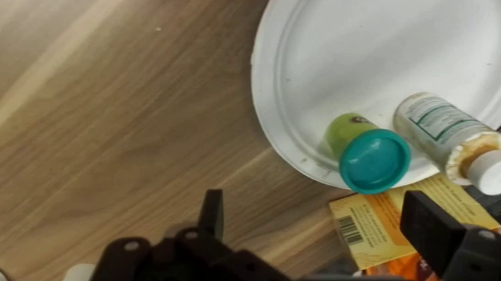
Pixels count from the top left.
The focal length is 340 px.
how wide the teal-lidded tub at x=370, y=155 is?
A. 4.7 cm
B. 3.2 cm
A
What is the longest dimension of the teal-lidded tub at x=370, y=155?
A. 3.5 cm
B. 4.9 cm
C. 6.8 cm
C
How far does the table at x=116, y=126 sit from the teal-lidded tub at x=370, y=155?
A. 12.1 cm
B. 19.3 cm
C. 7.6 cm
B
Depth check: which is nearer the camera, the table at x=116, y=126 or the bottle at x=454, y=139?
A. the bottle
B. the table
A
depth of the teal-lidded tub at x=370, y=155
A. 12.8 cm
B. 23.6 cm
B
